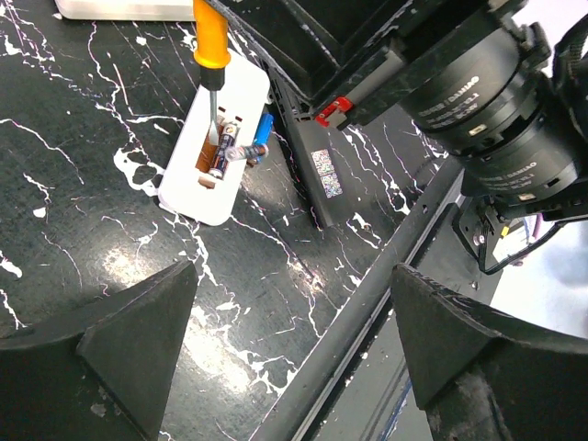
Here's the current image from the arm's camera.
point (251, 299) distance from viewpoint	26.2 cm
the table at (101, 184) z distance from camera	21.9 cm
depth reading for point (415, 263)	37.2 cm
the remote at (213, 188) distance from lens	24.2 cm
